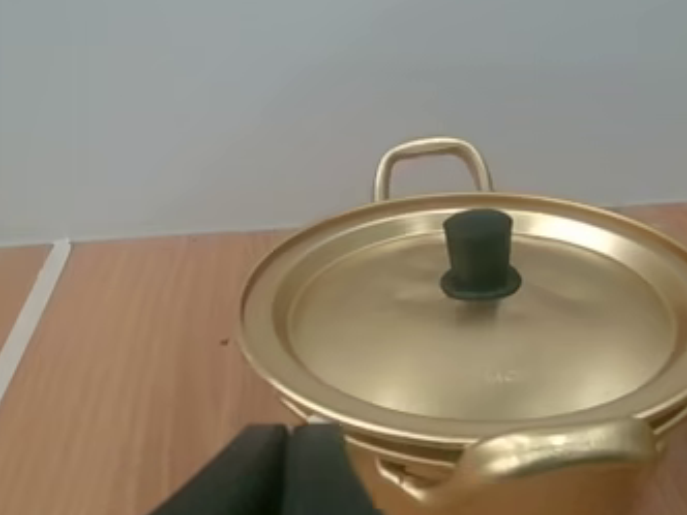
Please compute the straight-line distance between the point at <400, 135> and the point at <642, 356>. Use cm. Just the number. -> 25.0
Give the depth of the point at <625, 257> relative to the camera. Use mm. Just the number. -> 313
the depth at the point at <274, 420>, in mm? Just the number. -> 346
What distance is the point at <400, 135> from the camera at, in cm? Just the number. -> 47.4
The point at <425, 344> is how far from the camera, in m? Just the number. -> 0.263
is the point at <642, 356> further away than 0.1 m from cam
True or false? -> true
